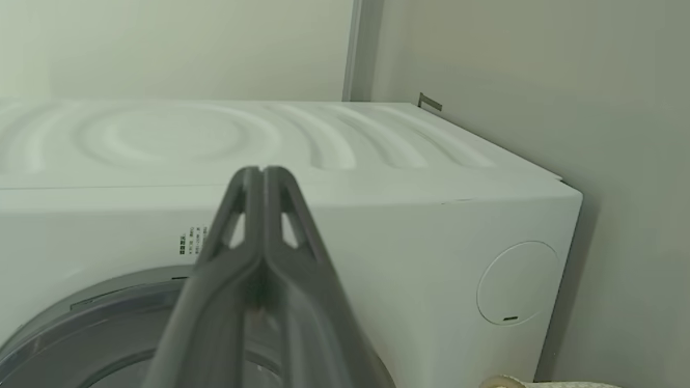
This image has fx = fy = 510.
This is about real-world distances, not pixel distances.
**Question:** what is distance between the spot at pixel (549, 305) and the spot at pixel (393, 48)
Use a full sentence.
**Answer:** distance from the spot at pixel (549, 305) to the spot at pixel (393, 48) is roughly 668 mm

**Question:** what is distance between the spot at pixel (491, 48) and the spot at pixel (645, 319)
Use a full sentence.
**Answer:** distance from the spot at pixel (491, 48) to the spot at pixel (645, 319) is roughly 430 mm

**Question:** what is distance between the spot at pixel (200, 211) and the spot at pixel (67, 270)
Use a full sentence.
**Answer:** distance from the spot at pixel (200, 211) to the spot at pixel (67, 270) is roughly 134 mm

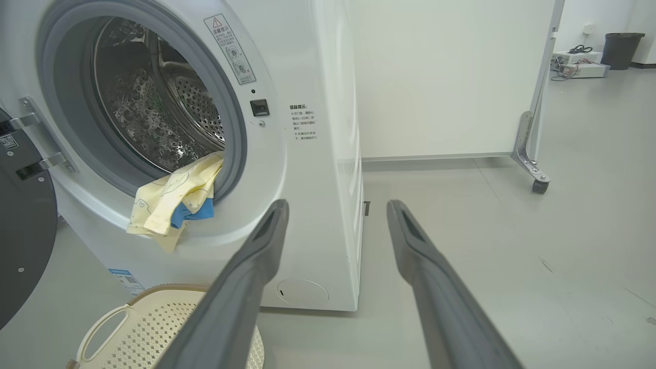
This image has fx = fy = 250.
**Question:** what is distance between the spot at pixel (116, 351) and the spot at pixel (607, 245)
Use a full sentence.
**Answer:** distance from the spot at pixel (116, 351) to the spot at pixel (607, 245) is roughly 1119 mm

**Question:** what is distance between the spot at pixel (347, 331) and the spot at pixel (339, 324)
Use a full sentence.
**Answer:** distance from the spot at pixel (347, 331) to the spot at pixel (339, 324) is roughly 24 mm

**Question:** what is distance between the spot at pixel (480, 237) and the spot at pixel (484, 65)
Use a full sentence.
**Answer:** distance from the spot at pixel (480, 237) to the spot at pixel (484, 65) is roughly 543 mm

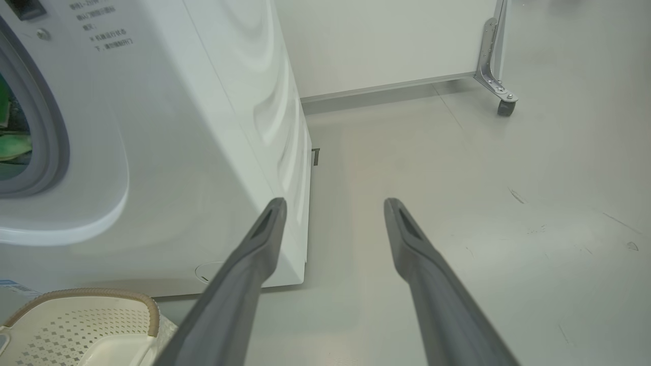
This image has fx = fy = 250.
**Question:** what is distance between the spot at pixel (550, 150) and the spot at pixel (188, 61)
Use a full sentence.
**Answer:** distance from the spot at pixel (550, 150) to the spot at pixel (188, 61) is roughly 767 mm

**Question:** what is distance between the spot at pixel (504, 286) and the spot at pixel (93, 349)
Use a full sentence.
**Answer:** distance from the spot at pixel (504, 286) to the spot at pixel (93, 349) is roughly 729 mm

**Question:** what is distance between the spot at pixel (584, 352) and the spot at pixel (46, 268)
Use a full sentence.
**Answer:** distance from the spot at pixel (584, 352) to the spot at pixel (46, 268) is roughly 808 mm

